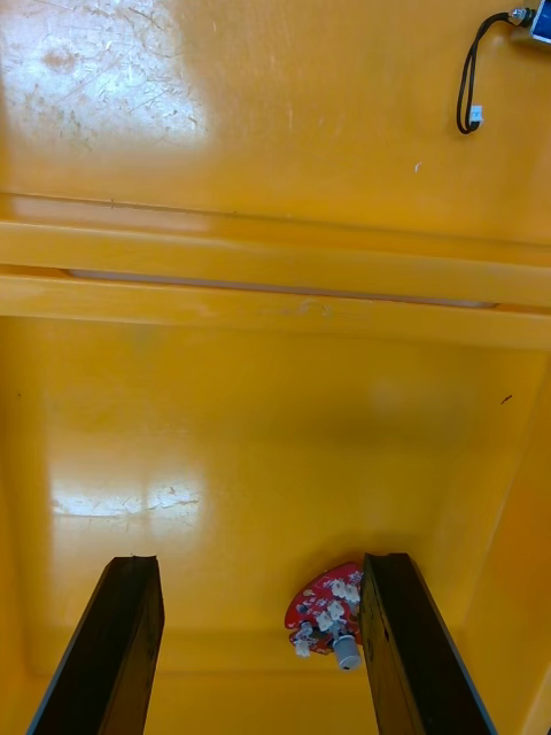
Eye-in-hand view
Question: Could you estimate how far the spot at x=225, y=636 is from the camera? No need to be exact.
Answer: 30 cm

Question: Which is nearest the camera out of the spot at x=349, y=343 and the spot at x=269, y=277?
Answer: The spot at x=269, y=277

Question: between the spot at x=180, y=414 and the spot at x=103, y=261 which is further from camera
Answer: The spot at x=180, y=414

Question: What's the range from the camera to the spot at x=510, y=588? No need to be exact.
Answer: 28 cm

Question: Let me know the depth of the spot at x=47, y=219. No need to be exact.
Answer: 16 cm

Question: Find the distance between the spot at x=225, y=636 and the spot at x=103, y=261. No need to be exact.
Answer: 27 cm

